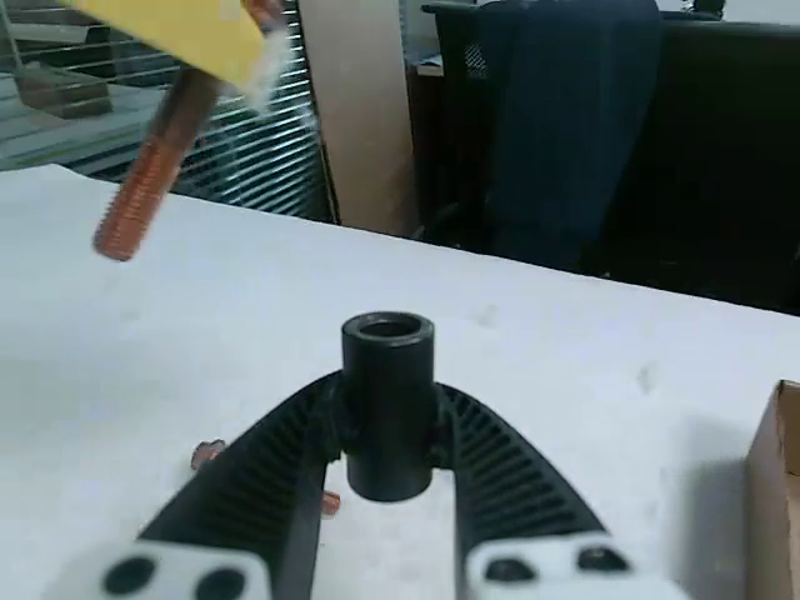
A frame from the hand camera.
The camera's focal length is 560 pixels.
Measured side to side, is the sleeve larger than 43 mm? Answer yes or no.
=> No.
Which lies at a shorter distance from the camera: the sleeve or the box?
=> sleeve
